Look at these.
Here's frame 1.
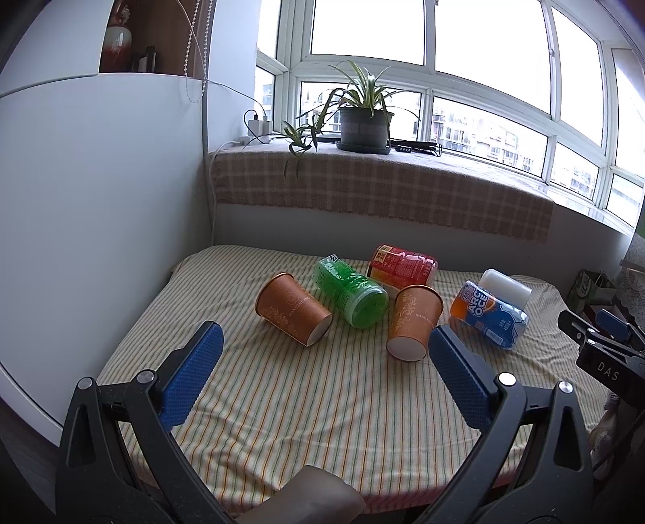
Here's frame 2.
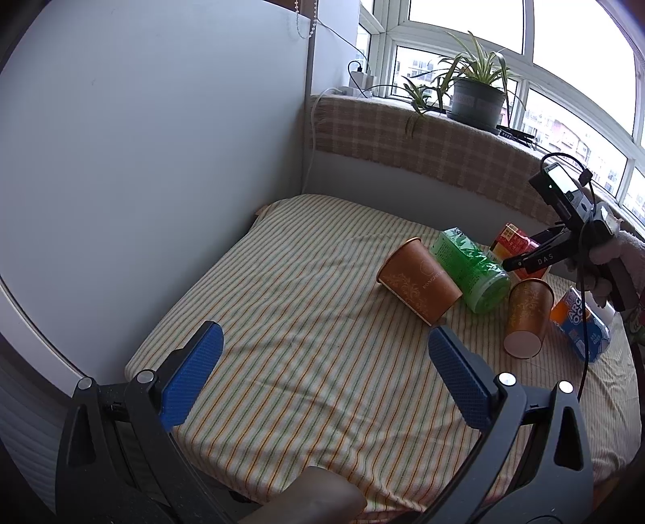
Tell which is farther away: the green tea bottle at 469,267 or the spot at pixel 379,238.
the spot at pixel 379,238
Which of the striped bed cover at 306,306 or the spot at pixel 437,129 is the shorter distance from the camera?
the striped bed cover at 306,306
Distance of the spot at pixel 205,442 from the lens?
14 cm
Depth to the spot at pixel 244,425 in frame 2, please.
16 cm
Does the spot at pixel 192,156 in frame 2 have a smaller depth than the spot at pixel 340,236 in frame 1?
yes
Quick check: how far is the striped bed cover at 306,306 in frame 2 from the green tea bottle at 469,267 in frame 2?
20 cm
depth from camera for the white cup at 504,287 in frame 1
32 cm
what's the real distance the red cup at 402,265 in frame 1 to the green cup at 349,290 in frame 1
9 cm
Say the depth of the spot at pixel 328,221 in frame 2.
41 cm
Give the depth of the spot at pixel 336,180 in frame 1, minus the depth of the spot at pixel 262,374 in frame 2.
33 cm
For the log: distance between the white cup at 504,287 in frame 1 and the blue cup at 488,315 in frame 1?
7 cm
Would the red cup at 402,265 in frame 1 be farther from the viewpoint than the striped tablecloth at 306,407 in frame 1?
yes
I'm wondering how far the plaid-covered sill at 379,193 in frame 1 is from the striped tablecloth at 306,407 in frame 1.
44 cm
